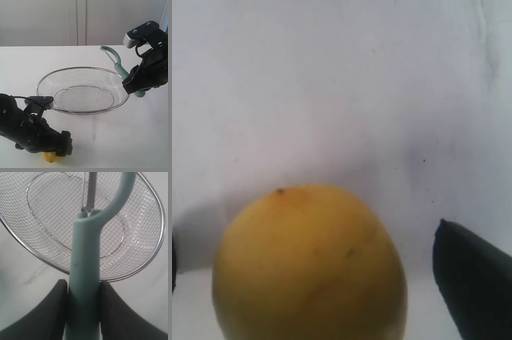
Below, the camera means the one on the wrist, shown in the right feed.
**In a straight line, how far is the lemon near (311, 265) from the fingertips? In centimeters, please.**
I'd put it at 3.9 centimeters.

